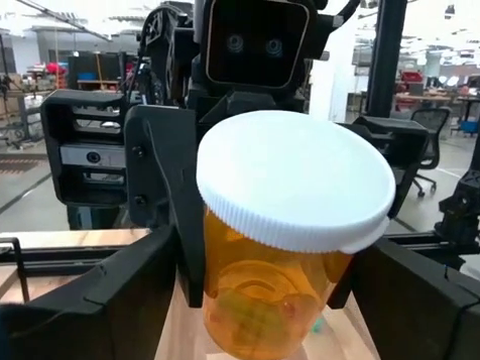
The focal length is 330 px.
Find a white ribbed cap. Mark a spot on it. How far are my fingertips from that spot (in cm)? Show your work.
Where the fingertips would meet: at (267, 241), depth ~ 11.0 cm
White ribbed cap: at (296, 185), depth ~ 6.8 cm
Ahead = object depth - fingertip depth = 6.8 - 11.0 = -4.2 cm
Right of the fingertips ~ 0.2 cm
Down from the fingertips ~ -1.9 cm
Distance = sqrt(ahead**2 + right**2 + down**2) = sqrt((-4.2)**2 + 0.2**2 + (-1.9)**2) = 4.6 cm
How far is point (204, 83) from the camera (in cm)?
17.3
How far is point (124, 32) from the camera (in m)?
4.592
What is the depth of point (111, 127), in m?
0.170
